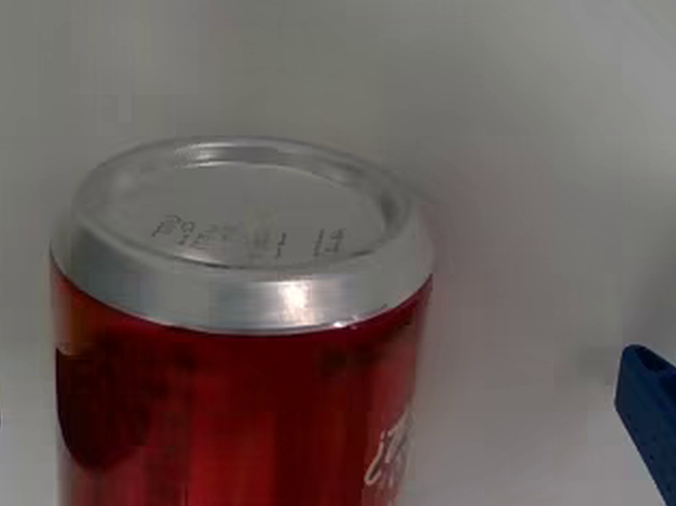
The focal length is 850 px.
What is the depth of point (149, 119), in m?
0.143
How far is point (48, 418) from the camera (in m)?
0.168
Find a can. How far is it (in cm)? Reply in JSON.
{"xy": [240, 483], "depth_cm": 10.4}
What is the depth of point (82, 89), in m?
0.143
